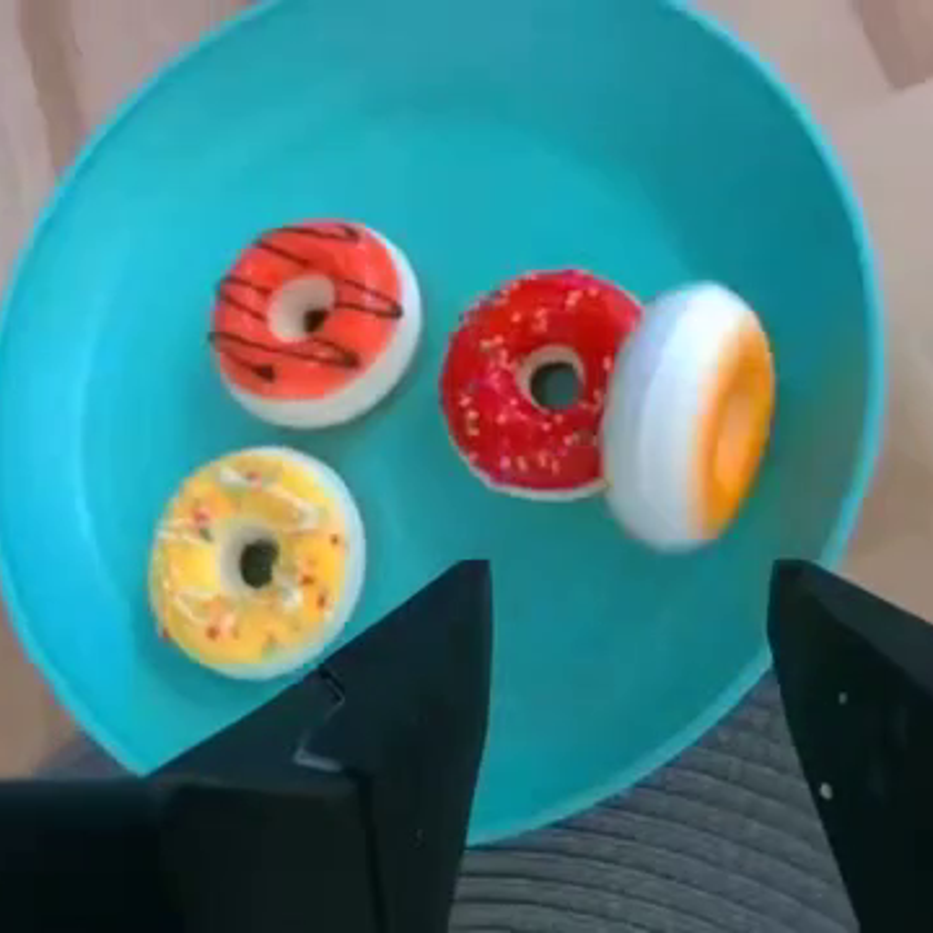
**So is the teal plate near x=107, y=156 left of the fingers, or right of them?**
Left

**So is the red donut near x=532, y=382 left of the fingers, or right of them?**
Left

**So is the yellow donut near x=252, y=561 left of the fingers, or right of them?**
Left

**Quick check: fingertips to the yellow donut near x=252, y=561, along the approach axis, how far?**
7 cm

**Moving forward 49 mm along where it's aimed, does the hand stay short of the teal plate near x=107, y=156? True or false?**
True

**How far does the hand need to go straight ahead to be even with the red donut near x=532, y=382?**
8 cm

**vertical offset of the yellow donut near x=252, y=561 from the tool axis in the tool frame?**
3 cm down

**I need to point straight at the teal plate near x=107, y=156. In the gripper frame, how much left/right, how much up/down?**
12 cm left and 5 cm up

